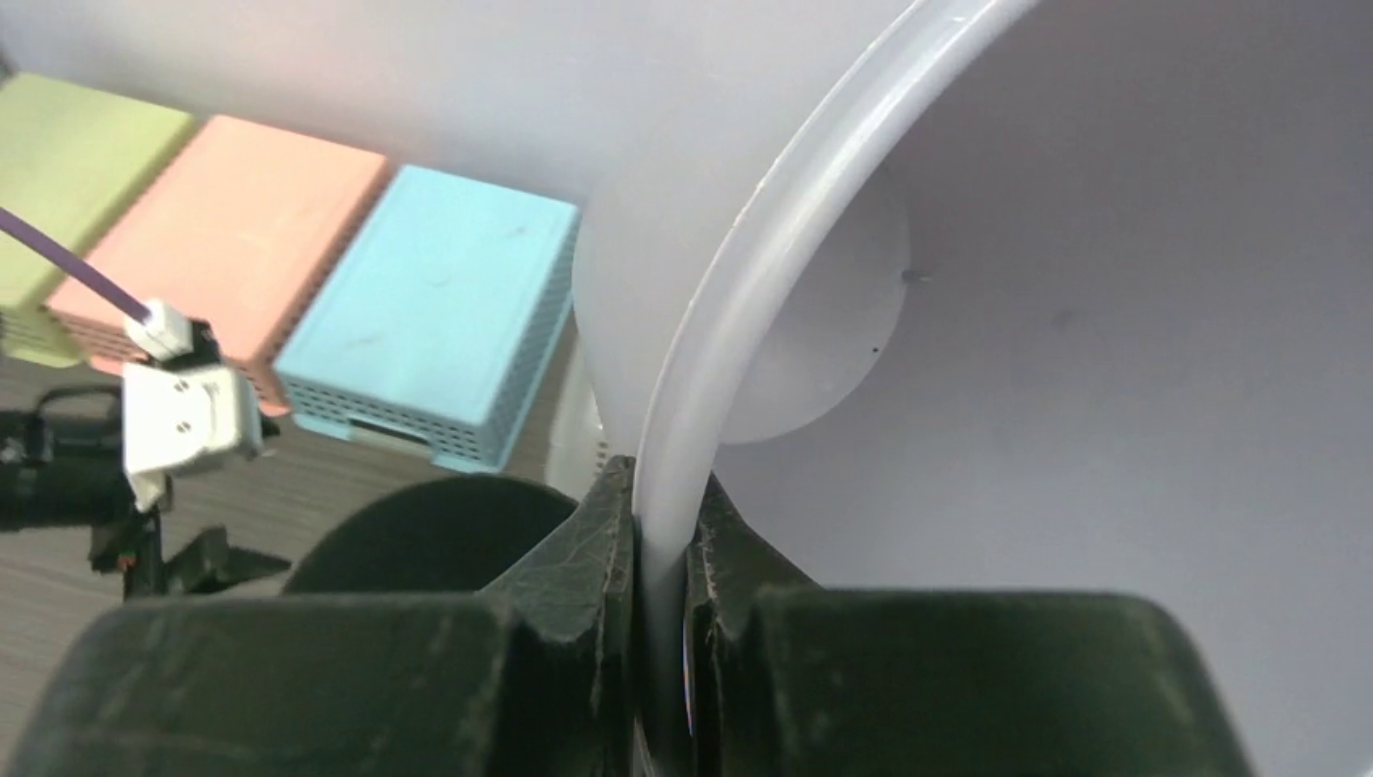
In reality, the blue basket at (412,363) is 21.9 cm wide.
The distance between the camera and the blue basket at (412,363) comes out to 61.2 cm.
